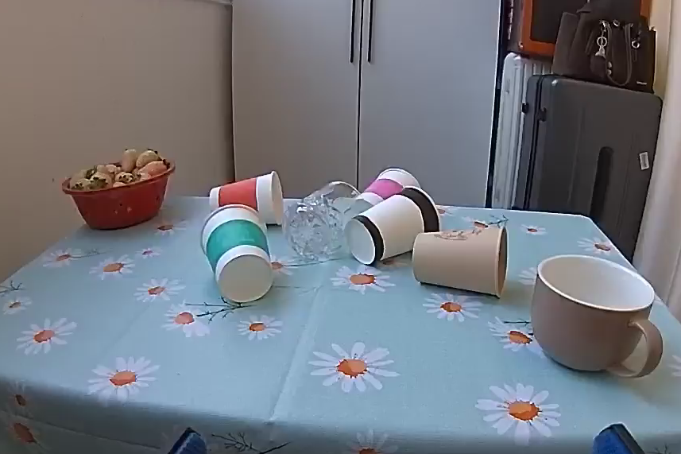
Were the taupe mug and the tan cup near (x=460, y=258) swapped, would the camera then see the tan cup near (x=460, y=258) to the left or right of the taupe mug?
right
If a depth image from this camera shows near things brighter, would the black-banded cup near (x=391, y=227) appear brighter than the taupe mug?
no
Which way should the camera pan to push the tan cup near (x=460, y=258) out of the frame as quickly as possible: right or left?
left
Seen from the camera, does reaching the teal-banded cup near (x=237, y=253) from its left put the hand between the taupe mug and the teal-banded cup near (x=237, y=253)?
no
If the taupe mug and the black-banded cup near (x=391, y=227) were lined up directly in front of the lens without changing how far each is from it, which would stay fully visible, the taupe mug or the black-banded cup near (x=391, y=227)?
the taupe mug
Between the black-banded cup near (x=391, y=227) and the teal-banded cup near (x=237, y=253), which would max() with key set to pixel x return, the teal-banded cup near (x=237, y=253) or the black-banded cup near (x=391, y=227)?
the black-banded cup
